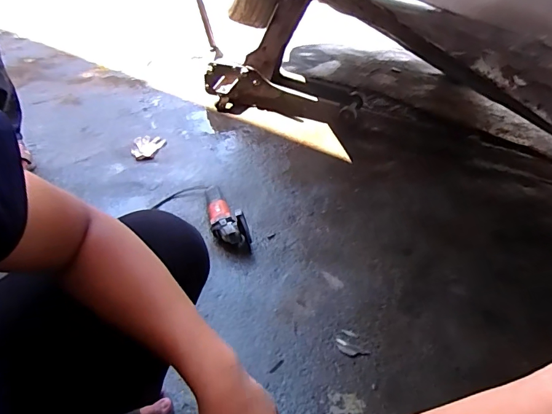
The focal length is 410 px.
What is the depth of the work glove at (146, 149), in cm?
155.8
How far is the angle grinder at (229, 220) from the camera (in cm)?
121.3
